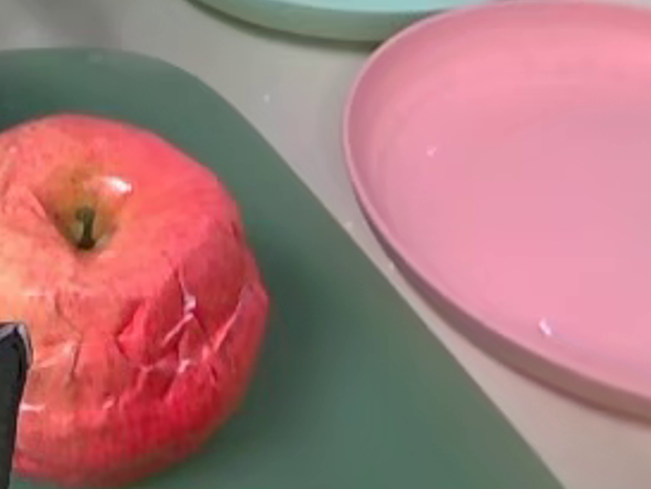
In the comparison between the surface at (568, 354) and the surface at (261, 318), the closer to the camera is the surface at (261, 318).
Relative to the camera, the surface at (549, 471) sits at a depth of 23 centimeters.
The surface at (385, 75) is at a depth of 34 centimeters.
